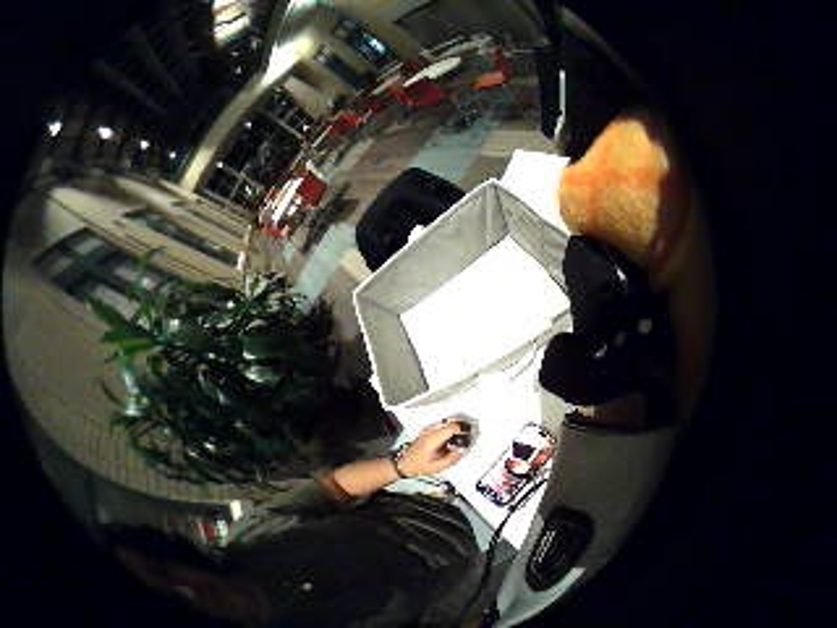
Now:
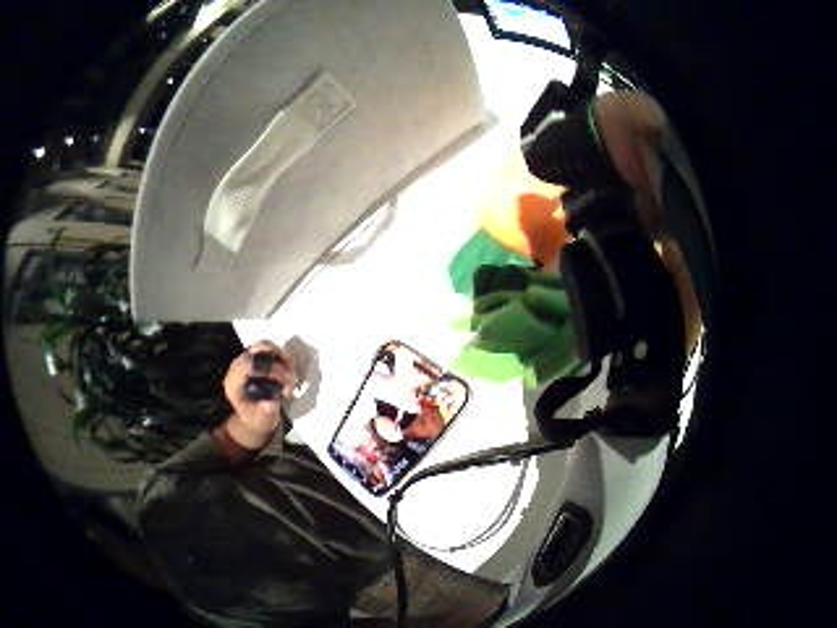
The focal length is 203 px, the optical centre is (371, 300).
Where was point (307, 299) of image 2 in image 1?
[474, 393]
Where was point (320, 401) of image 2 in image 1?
[471, 453]
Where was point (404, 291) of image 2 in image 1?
[536, 396]
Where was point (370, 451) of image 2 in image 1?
[506, 477]
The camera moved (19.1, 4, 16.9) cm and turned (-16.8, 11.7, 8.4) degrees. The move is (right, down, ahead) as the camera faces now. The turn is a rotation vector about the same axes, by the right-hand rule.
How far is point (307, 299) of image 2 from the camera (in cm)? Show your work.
In image 1: (474, 393)
Lens distortion: too large to triangulate
Depth by eye: about 20.5 cm
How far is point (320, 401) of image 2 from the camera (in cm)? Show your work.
In image 1: (471, 453)
Lens distortion: too large to triangulate
Depth by eye: about 19.2 cm
